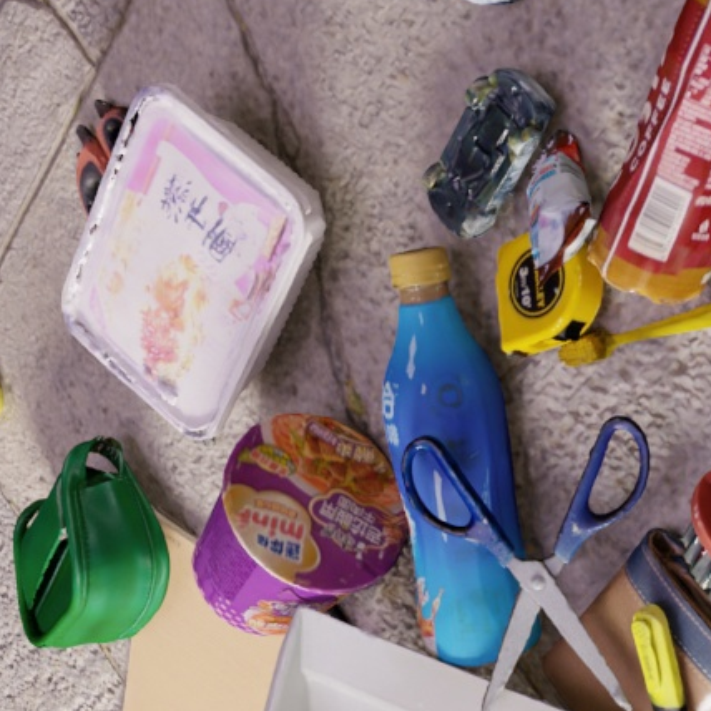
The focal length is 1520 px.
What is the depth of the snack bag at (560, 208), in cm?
70.8
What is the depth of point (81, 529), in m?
0.991
